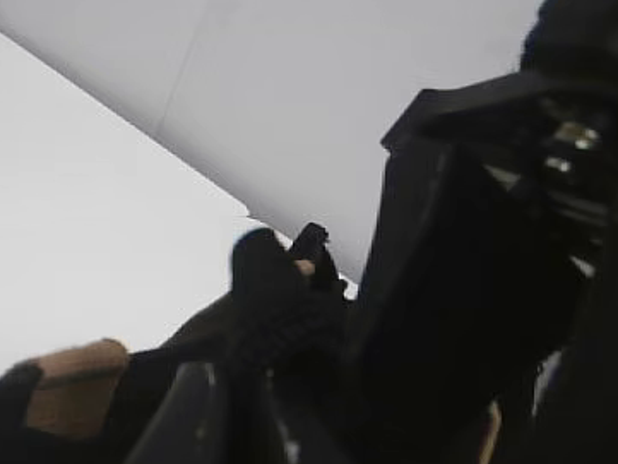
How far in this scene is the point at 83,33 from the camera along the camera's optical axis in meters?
0.918

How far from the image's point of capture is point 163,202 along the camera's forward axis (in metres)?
0.716

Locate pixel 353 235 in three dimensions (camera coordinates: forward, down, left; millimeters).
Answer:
(804, 3, -42)

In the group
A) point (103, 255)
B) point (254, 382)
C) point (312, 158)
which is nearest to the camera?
point (254, 382)

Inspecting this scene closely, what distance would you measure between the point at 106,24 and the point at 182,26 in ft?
0.335

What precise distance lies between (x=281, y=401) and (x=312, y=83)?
0.717 m

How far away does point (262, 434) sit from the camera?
0.317 feet

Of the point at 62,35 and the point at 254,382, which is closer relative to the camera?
the point at 254,382

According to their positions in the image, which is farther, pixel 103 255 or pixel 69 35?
pixel 69 35

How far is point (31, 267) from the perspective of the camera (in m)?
0.524

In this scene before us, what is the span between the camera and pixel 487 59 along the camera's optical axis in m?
0.729

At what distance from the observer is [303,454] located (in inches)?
3.62

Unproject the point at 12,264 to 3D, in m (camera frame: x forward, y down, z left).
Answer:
(0.519, 0.021, 0.188)

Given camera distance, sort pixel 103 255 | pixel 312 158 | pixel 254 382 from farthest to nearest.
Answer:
1. pixel 312 158
2. pixel 103 255
3. pixel 254 382

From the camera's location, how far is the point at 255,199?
84.8cm

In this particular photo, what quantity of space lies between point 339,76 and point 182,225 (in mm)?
216

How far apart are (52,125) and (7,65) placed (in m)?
0.156

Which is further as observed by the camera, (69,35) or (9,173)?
(69,35)

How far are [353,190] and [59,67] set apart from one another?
39.3cm

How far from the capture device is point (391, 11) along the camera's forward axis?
29.81 inches

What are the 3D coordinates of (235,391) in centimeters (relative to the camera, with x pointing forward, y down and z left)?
(10.7, 2.0, 0.9)

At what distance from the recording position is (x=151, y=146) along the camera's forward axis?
0.838m

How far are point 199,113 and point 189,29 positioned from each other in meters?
0.087
